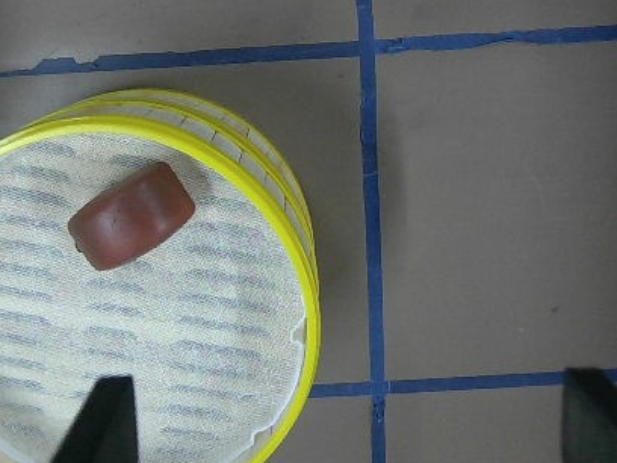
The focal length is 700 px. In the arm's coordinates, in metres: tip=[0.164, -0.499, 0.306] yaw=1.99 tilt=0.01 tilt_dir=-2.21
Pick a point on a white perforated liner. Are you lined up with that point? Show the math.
White perforated liner: at (203, 316)
Spot straight below the gripper: (313, 172)
Gap right in the picture ≈ -0.065 m
Gap up in the picture ≈ -0.069 m
Picture right, in the arm's axes = (cos(yaw), sin(yaw)) = (cos(1.99), sin(1.99)) = (-0.407, 0.913)
Picture up, in the arm's axes = (-sin(yaw), cos(yaw)) = (-0.913, -0.407)
Move = gap right × picture right + gap up × picture up = -0.065 × (-0.407, 0.913) + (-0.069) × (-0.913, -0.407) = (0.089, -0.031) m
Goal = tip + move = (0.164, -0.499) + (0.089, -0.031) = (0.253, -0.530) m
Length of the move = √(0.089² + (-0.031)²) = 0.094 m
Lined up (within 0.02 m)? 0.094 ≥ 0.02, so no
